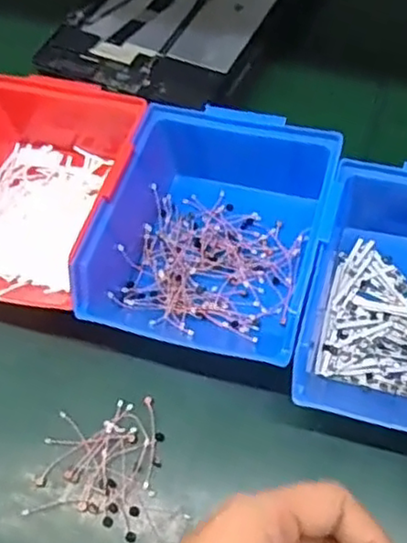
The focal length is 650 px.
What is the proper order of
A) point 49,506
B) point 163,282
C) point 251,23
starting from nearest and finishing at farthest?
point 49,506 < point 163,282 < point 251,23

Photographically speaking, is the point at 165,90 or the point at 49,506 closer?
the point at 49,506

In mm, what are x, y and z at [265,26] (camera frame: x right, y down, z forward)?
(48, -191, 493)

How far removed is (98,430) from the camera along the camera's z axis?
0.364 m

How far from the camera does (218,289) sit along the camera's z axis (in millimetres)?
392

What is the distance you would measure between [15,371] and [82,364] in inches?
1.65

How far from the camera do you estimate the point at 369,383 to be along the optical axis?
1.170 feet

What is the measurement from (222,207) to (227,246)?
32 millimetres

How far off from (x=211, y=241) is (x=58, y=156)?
13.4 cm

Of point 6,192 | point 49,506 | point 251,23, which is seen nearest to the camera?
point 49,506

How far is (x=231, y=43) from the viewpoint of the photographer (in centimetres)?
48.0

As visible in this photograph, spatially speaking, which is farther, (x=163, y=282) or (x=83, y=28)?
(x=83, y=28)

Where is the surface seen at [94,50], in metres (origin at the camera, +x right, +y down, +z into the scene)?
(-0.082, -0.168, 0.494)

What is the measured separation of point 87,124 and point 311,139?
6.89 inches

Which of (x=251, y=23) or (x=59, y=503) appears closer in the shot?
(x=59, y=503)

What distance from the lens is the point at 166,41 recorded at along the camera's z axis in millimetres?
492

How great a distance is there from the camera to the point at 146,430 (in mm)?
362

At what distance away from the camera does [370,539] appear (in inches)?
10.65

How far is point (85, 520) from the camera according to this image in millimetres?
345

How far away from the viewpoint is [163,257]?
40.6cm

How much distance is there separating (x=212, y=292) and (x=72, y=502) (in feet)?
0.444

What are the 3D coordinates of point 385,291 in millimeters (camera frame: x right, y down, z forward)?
(109, 12, 380)

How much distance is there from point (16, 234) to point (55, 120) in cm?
11.0
